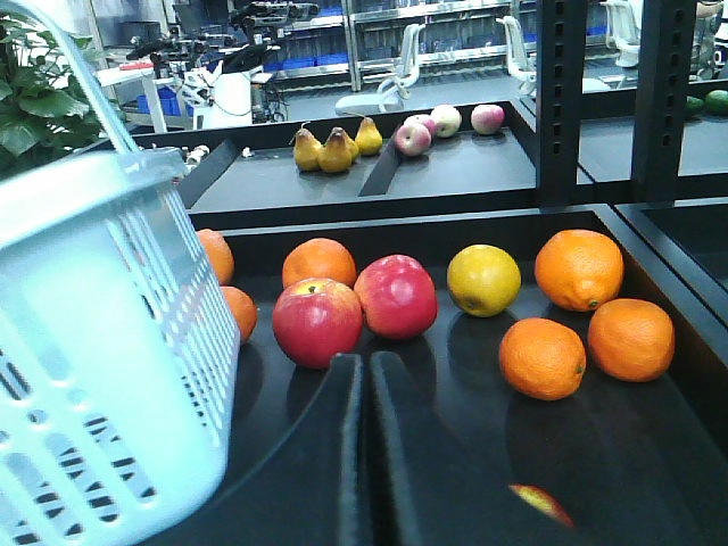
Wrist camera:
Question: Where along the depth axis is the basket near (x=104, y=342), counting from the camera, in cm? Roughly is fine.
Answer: Looks like 26cm.

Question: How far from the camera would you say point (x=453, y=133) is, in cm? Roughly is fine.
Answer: Close to 146cm.

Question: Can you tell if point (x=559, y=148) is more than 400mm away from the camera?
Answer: yep

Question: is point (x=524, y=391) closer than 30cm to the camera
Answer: nope

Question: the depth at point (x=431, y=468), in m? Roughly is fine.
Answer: About 0.08m from the camera.

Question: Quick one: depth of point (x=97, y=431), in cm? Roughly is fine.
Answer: Estimated at 27cm.

